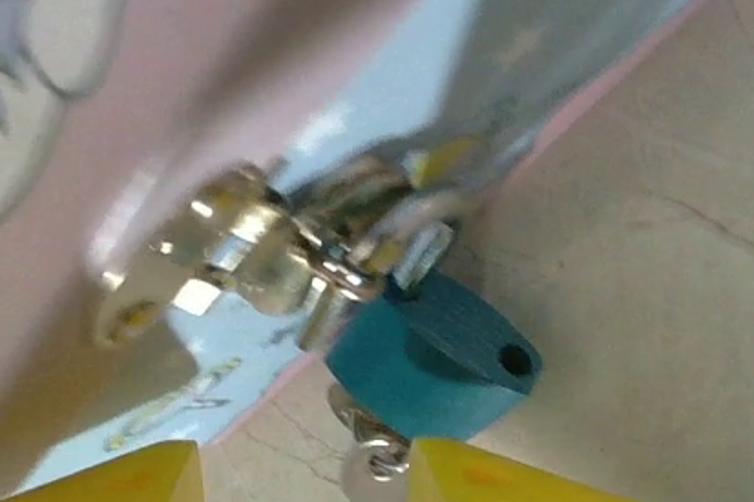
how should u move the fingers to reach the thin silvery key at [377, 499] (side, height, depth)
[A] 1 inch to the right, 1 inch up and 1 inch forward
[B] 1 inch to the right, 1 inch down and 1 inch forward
[B]
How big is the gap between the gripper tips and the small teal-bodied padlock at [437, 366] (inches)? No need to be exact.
1 inch.
